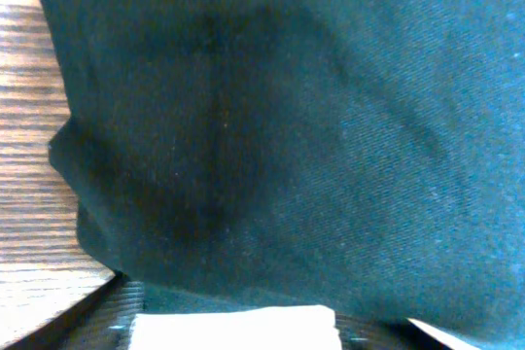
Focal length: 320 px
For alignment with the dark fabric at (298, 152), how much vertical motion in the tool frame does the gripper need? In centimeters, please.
Moving 4.4 cm up aligns it.
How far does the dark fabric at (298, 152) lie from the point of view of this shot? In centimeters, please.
I'd estimate 7.5 cm.
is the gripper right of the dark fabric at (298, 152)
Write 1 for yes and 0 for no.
0
